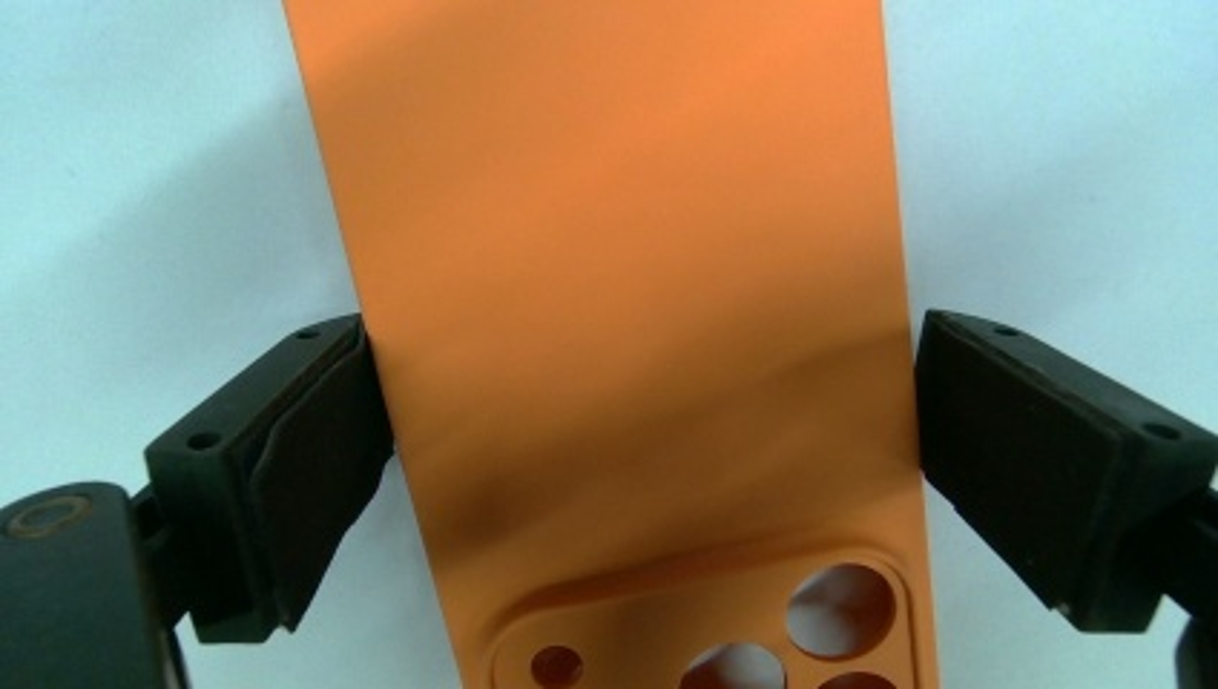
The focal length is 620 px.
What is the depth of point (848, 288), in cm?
7.9
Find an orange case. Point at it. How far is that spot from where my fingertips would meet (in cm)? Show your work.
Where the fingertips would meet: pixel (665, 380), depth ~ 11.2 cm
Orange case: pixel (610, 167), depth ~ 7.5 cm
Ahead = object depth - fingertip depth = 7.5 - 11.2 = -3.7 cm
Right of the fingertips ~ -1.0 cm
Down from the fingertips ~ -2.8 cm
Total distance = sqrt(ahead**2 + right**2 + down**2) = sqrt((-3.7)**2 + (-1.0)**2 + (-2.8)**2) = 4.7 cm
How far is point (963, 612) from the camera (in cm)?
11.2
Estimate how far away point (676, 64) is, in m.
0.073
